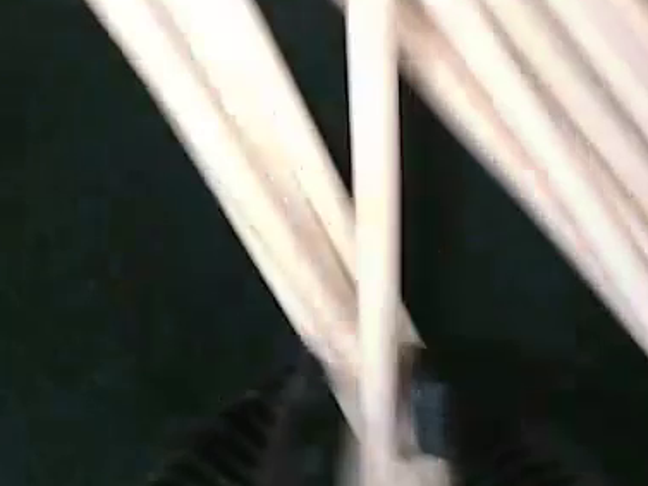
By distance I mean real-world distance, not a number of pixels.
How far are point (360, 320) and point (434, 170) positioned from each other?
2.4cm

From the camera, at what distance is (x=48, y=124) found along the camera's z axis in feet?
0.358

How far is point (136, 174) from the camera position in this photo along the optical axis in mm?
111

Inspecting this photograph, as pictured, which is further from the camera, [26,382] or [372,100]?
[26,382]

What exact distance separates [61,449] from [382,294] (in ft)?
0.198

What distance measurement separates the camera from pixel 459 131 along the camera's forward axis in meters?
0.107

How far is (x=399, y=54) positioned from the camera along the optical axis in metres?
0.103

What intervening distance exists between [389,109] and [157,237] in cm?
3.8

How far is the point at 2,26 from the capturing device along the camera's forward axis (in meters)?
0.105

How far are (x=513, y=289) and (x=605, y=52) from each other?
1.45 inches

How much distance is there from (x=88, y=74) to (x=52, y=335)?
0.040m

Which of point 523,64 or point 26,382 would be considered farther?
point 26,382

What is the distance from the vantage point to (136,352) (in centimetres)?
12.2

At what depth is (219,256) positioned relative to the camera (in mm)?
115

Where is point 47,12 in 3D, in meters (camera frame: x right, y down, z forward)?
(-0.035, -0.029, 0.104)

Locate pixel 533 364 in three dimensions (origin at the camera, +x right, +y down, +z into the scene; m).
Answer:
(0.033, 0.019, 0.122)

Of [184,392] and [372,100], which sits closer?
[372,100]

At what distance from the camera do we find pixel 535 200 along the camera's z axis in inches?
4.32

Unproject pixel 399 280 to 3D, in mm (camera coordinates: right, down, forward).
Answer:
(11, 6, 116)

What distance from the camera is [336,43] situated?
10.3 centimetres
